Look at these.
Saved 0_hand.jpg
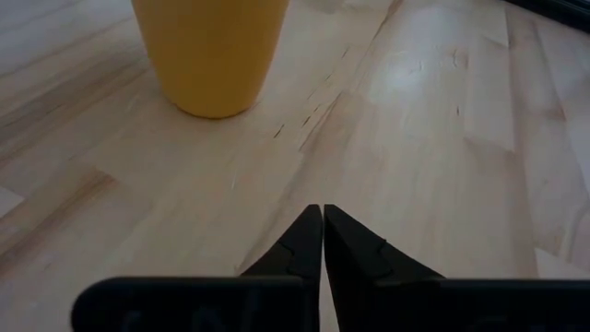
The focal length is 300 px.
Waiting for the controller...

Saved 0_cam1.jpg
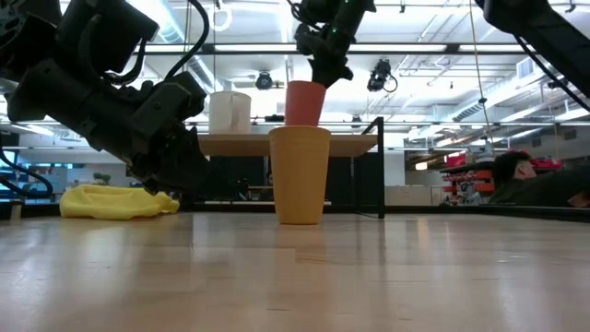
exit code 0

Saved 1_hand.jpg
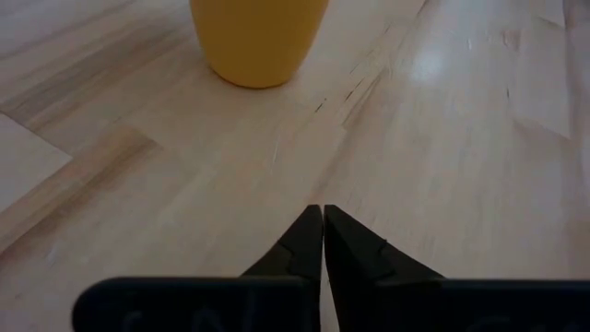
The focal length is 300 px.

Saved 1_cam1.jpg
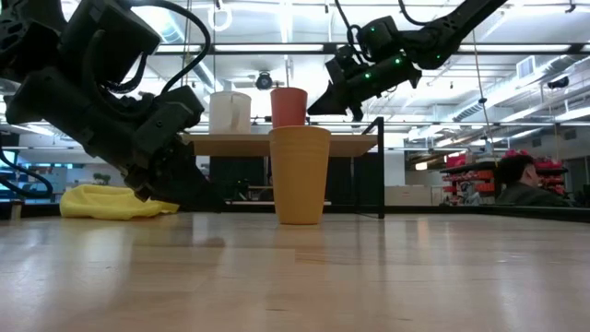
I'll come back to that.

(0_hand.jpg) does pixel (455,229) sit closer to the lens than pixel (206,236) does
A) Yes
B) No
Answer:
B
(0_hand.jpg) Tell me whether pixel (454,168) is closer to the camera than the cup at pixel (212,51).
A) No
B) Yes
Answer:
A
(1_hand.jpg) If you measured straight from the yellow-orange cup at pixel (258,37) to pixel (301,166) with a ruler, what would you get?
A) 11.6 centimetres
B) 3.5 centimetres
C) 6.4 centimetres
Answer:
C
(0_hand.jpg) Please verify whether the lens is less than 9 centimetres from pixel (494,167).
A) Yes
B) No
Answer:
B
